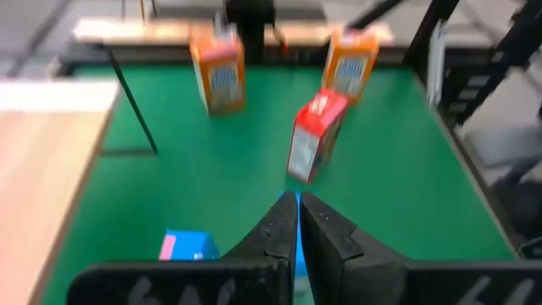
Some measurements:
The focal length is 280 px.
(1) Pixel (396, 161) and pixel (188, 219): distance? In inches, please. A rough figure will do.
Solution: I get 13 inches.
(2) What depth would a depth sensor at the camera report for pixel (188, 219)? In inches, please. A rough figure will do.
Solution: About 15 inches.
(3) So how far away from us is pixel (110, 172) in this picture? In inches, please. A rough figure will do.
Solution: Roughly 16 inches from the viewpoint.
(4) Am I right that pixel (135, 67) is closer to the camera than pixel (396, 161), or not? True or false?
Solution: False
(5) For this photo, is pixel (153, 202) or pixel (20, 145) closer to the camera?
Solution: Pixel (20, 145) is nearer the lens.
